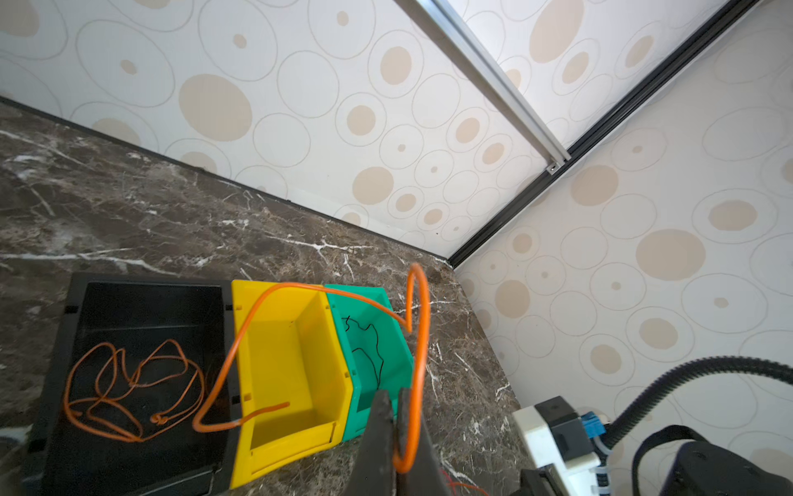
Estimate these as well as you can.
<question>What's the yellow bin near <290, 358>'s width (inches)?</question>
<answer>About 4.7 inches across.</answer>
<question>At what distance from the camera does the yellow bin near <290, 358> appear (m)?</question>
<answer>0.383 metres from the camera.</answer>
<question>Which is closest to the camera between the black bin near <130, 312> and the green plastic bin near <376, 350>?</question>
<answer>The black bin, I think.</answer>
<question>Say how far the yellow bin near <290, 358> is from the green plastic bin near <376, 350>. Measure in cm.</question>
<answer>About 14.0 centimetres.</answer>
